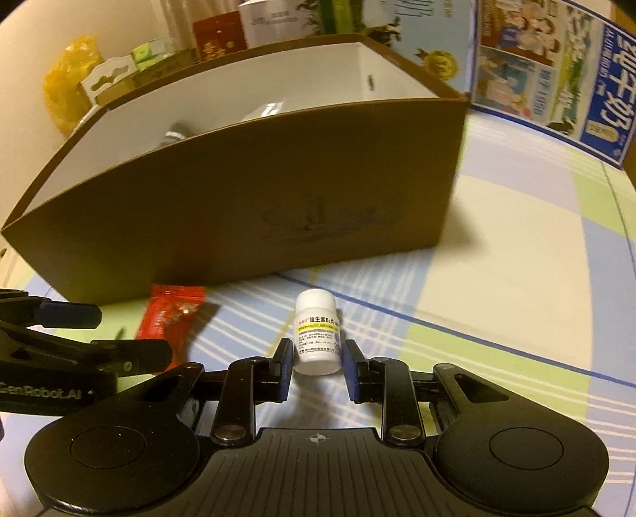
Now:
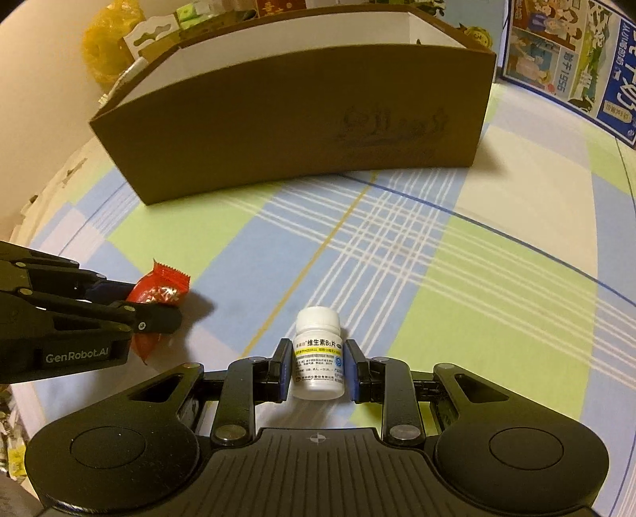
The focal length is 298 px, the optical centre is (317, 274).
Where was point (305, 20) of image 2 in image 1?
[239, 66]
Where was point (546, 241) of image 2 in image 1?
[531, 335]
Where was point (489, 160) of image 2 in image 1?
[461, 228]
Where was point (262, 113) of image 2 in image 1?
[166, 220]
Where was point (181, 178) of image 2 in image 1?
[104, 286]
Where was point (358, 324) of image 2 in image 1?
hidden
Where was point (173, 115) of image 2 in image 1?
[75, 227]
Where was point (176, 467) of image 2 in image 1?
on the gripper
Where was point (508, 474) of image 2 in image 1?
on the gripper
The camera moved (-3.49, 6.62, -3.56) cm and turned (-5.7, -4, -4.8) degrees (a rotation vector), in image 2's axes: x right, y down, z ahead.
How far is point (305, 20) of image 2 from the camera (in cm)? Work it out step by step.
In image 1: (239, 66)
Lens distortion: too large to triangulate
Estimated depth ≈ 29.6 cm
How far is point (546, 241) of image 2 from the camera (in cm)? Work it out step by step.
In image 1: (531, 335)
Lens distortion: too large to triangulate
Estimated depth ≈ 19.2 cm
